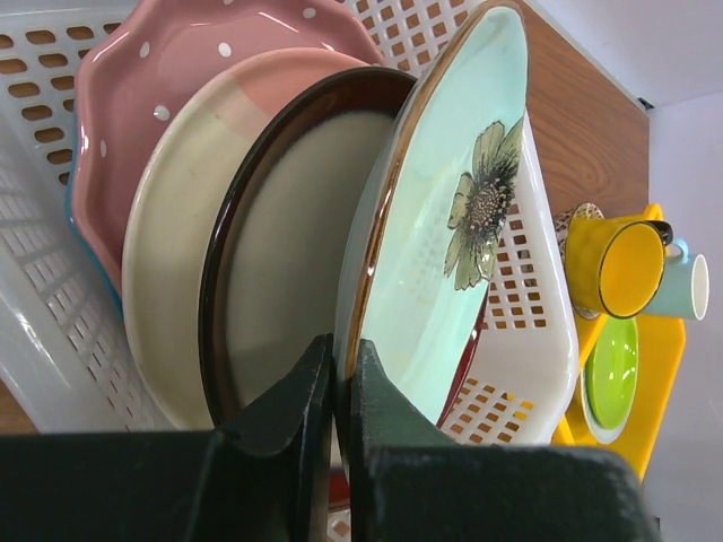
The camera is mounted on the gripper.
Q: Suppose the robot wants the pink dotted plate near (170, 79) to leave its view as fast as possible. Should it rotate the camera left or right?
1. right
2. left
A: 1.
Q: If the gripper is at the image centre, which way, right or left, must it move in the image to reach the pink dotted plate near (170, 79)?
1. right
2. left
A: 2.
